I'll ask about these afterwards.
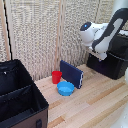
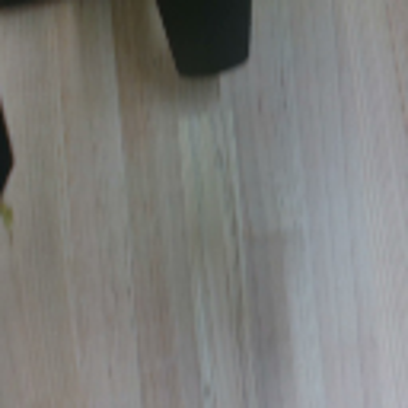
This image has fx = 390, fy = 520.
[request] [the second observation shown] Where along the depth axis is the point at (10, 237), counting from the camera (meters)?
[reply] 0.219 m
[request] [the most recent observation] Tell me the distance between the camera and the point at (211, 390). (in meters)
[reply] 0.206 m
